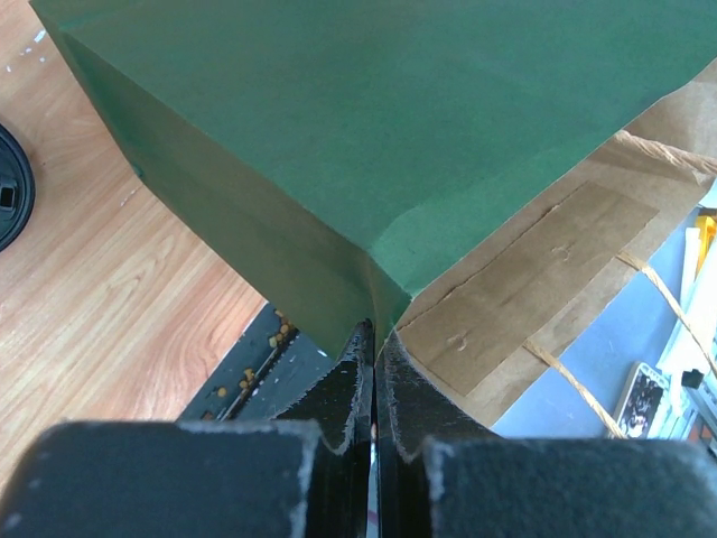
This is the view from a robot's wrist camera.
quick q: the spot at (194, 267) farther from cam than the spot at (477, 66)?
(1) No (2) Yes
2
quick q: the spot at (392, 216) farther from cam than the spot at (629, 474)?
(1) Yes (2) No
1
quick q: the spot at (360, 391) farther from cam than the spot at (631, 395)?
(1) Yes (2) No
2
depth from camera for the spot at (651, 331)
(1) 35.3 cm (2) 61.7 cm (3) 20.2 cm
2
